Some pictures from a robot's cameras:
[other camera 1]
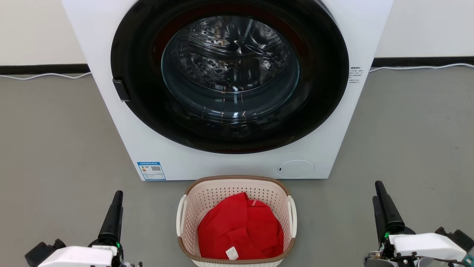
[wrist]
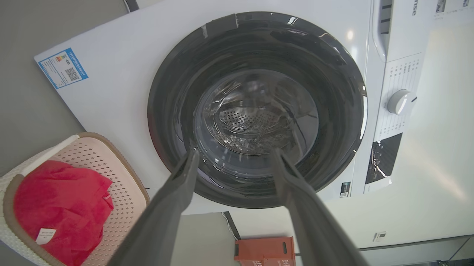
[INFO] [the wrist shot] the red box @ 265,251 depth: 123.6 cm
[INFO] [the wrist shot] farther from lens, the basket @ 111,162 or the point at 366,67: the basket @ 111,162
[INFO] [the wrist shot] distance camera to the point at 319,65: 30.9 cm
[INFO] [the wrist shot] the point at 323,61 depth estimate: 30.2 cm
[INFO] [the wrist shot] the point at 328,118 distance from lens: 37.0 cm
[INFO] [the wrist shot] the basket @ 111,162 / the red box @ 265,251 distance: 124.9 cm
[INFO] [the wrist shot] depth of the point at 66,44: 33.3 cm
